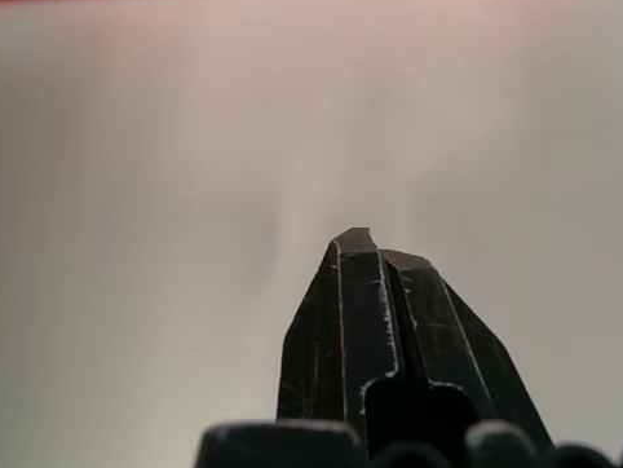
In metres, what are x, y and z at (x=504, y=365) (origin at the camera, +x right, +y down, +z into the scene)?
(0.024, 0.017, 0.063)

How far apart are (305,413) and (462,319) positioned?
0.081 ft

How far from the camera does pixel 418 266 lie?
0.251 feet

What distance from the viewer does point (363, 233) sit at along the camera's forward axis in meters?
0.091

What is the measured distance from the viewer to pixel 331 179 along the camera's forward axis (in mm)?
130

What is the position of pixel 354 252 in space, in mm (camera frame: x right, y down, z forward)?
(7, 3, 78)

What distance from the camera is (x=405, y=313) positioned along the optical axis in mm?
69

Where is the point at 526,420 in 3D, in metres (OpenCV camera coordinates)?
(0.025, 0.022, 0.057)

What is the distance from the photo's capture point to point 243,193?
13.1 centimetres

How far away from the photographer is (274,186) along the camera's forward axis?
13.1 centimetres

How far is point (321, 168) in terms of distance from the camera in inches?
5.17

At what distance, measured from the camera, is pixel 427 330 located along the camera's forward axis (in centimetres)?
6.6

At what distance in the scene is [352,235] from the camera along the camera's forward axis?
3.42 inches
